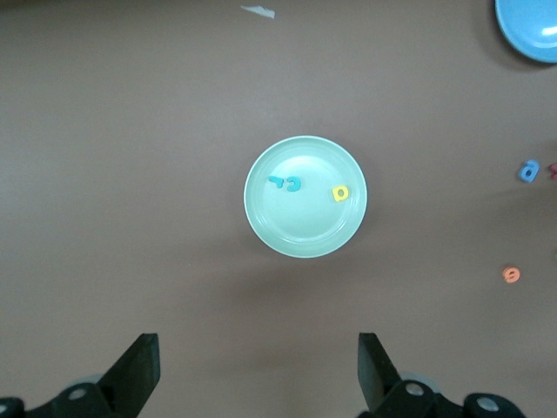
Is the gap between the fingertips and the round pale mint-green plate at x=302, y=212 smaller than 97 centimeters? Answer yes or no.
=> yes
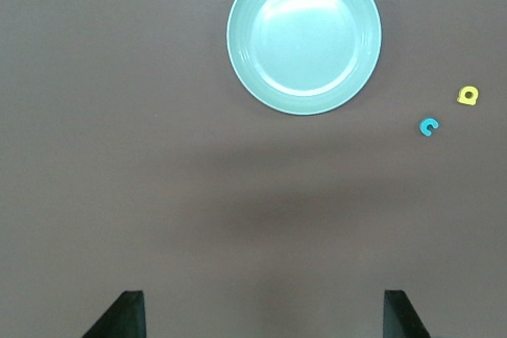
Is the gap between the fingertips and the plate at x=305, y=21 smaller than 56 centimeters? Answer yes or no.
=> yes
